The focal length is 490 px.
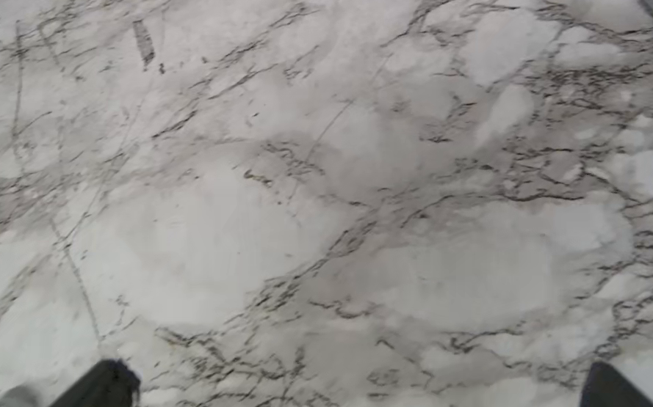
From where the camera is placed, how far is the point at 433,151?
10.07 inches

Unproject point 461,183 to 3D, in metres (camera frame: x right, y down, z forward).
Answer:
(0.068, -0.011, 0.246)

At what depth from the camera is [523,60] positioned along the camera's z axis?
0.843 ft

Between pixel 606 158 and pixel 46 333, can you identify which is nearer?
pixel 606 158

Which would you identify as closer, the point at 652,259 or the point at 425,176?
the point at 652,259

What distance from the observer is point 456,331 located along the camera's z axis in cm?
22.6

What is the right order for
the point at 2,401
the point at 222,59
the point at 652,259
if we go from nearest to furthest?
the point at 652,259, the point at 2,401, the point at 222,59

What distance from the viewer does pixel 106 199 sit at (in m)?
0.301

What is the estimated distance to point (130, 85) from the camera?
327 millimetres

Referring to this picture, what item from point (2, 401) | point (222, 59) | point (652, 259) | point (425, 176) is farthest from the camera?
point (222, 59)

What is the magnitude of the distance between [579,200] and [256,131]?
17.6 centimetres

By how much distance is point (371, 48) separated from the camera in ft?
0.941

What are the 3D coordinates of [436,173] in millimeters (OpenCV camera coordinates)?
(57, -16, 251)

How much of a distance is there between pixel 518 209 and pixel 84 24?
323 millimetres

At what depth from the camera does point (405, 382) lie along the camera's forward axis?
226mm

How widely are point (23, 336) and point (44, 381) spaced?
0.095ft

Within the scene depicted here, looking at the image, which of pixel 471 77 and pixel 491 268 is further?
pixel 471 77

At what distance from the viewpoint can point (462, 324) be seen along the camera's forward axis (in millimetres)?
227

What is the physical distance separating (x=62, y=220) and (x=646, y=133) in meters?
0.321

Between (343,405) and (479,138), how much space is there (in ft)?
0.440

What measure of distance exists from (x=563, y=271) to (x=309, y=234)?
122mm

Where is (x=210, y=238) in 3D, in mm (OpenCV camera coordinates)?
(-61, 15, 275)

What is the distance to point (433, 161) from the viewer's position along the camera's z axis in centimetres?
25.3
